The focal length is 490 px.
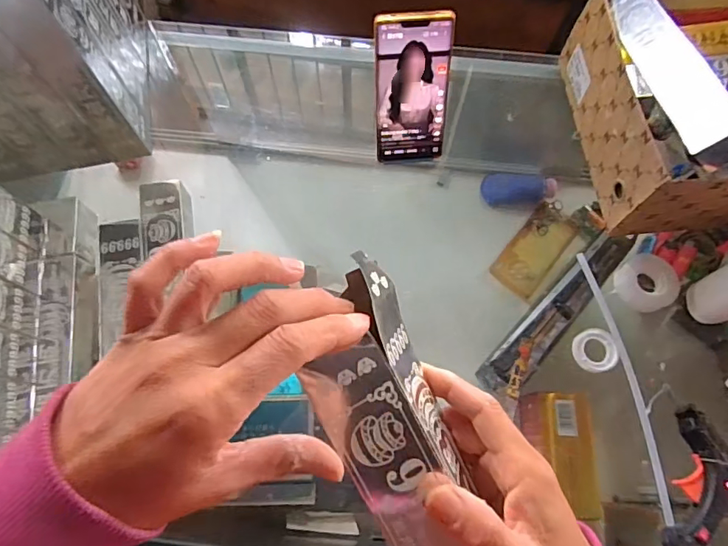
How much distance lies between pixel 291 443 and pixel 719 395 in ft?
2.31

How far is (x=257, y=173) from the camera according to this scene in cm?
80.6

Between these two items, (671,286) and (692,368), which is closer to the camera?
(671,286)

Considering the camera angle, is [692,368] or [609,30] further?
[692,368]

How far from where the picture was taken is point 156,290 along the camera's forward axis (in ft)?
0.69

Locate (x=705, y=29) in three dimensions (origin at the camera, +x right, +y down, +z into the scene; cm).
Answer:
(35.8, -25.5, 51.7)

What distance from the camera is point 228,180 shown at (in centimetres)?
79.3

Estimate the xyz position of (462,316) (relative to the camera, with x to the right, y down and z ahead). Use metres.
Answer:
(0.158, 0.070, 0.786)

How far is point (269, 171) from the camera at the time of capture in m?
0.81

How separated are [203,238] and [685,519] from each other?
0.47 m

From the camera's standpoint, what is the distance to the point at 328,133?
0.92m

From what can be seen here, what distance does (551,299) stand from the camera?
651 millimetres

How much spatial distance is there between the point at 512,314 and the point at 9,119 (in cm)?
66.4

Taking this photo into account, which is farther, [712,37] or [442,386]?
[712,37]

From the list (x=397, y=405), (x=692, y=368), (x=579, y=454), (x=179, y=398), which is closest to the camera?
(x=179, y=398)

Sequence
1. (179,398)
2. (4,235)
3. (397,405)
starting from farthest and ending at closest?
(4,235) > (397,405) > (179,398)

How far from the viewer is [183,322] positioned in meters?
0.20

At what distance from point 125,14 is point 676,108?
566 millimetres

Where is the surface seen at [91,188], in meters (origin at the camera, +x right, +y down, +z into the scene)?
(-0.441, -0.136, 0.796)

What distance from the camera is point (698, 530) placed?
41.0 centimetres

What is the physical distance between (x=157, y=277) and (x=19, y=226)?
0.33 m

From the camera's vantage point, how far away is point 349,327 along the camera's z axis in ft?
0.74

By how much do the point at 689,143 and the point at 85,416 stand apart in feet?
1.50
